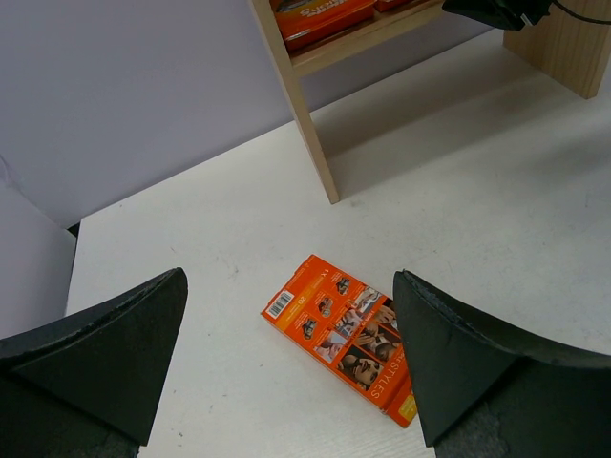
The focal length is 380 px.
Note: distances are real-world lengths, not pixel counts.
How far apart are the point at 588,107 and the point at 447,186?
227 millimetres

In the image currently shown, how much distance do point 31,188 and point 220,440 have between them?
0.561m

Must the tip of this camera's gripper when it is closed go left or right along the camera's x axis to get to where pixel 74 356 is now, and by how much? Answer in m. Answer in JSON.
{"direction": "left", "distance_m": 0.042}

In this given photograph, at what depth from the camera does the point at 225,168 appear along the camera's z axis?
68.0cm

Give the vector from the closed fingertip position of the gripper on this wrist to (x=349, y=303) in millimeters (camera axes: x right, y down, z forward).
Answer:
(56, 61, 266)

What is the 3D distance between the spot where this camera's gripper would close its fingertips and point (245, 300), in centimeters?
35.6

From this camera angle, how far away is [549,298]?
0.376 m

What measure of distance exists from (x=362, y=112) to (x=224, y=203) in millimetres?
286

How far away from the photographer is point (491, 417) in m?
0.075

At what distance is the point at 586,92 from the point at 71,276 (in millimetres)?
893

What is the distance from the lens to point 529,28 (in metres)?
0.579

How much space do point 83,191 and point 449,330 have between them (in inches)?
29.58

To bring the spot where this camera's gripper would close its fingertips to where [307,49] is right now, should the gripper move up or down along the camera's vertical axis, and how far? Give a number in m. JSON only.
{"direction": "up", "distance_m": 0.212}

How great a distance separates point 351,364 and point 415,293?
27.5 cm

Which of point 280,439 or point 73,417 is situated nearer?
point 73,417

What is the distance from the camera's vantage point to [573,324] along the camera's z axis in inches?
13.99

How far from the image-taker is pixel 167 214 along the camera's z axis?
2.142ft

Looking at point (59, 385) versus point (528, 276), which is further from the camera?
point (528, 276)

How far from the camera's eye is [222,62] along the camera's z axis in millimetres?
600

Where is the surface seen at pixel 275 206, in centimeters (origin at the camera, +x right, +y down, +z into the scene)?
(-4.3, -4.1, 58.1)

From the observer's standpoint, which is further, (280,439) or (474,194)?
(474,194)

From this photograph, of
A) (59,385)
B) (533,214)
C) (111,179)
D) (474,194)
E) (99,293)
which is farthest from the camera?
(111,179)

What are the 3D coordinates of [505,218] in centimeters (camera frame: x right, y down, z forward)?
(24.2, -1.7, 44.6)

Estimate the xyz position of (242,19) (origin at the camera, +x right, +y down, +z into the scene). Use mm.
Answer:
(-93, -324, 563)

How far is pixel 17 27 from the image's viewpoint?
19.45 inches

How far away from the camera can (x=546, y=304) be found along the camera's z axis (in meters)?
0.373

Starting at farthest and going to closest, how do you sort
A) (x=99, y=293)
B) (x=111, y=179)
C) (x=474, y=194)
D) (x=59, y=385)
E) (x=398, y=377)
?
1. (x=111, y=179)
2. (x=99, y=293)
3. (x=474, y=194)
4. (x=398, y=377)
5. (x=59, y=385)
